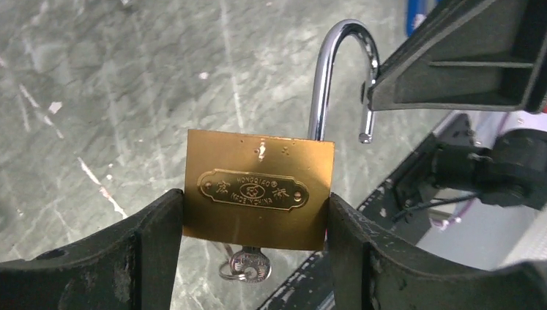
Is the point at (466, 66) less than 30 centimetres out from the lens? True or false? True
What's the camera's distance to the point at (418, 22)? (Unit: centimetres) Roughly 41.2 centimetres
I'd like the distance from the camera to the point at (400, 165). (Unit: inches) Roughly 16.9 inches
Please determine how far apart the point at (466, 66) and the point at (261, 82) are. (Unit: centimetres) Roughly 18.0 centimetres
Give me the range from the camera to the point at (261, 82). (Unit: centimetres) Roughly 30.3 centimetres
